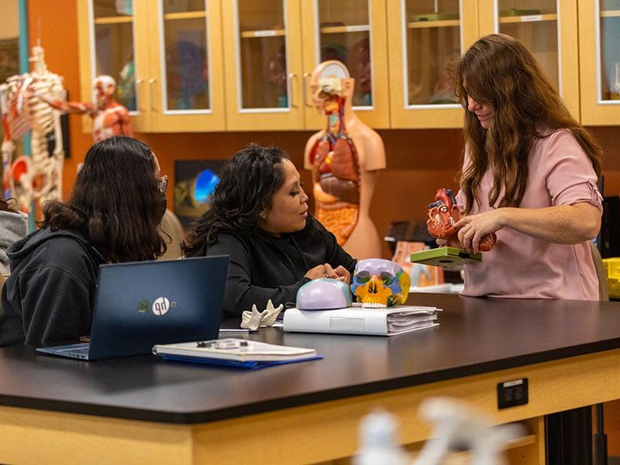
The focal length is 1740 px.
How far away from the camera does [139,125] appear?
767 cm

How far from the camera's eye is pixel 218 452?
2757mm

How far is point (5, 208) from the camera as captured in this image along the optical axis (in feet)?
17.0

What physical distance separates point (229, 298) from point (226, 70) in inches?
125

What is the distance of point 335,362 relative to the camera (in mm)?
3241

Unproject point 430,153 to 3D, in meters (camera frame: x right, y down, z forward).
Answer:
(0.49, -0.32, 7.14)

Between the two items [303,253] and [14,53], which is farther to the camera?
[14,53]

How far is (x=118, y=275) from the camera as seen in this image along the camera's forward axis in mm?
3236

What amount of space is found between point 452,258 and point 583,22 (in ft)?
6.31

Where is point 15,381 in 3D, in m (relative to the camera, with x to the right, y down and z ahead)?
(-0.53, 0.27, 3.16)

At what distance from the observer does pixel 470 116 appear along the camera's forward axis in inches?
180

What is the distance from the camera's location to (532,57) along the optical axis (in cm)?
446

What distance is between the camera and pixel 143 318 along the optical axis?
3.38 meters

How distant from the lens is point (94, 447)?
2.87m

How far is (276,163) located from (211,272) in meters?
1.02

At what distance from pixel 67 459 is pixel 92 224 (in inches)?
43.7

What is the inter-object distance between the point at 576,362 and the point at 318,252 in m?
1.25

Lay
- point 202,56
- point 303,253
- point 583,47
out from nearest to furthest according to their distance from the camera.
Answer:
point 303,253 → point 583,47 → point 202,56

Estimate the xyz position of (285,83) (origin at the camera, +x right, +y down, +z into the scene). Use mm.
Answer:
(-99, -606, 7077)

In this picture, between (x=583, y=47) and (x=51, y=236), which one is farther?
(x=583, y=47)

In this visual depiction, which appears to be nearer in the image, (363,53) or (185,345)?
(185,345)

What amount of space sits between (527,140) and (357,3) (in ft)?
8.11

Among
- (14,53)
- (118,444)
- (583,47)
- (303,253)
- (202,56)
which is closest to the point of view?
(118,444)
